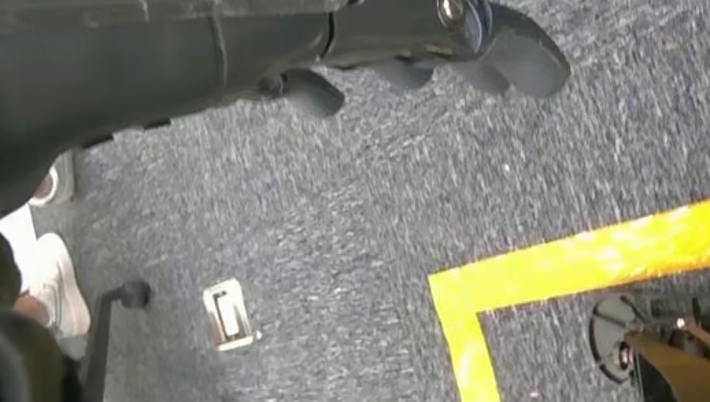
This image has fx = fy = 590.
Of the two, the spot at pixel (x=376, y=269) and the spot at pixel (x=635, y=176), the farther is the spot at pixel (x=376, y=269).
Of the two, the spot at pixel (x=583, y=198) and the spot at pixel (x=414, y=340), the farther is the spot at pixel (x=414, y=340).
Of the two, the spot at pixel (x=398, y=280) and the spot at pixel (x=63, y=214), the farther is the spot at pixel (x=63, y=214).
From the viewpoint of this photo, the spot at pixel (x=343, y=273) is 70 cm away.
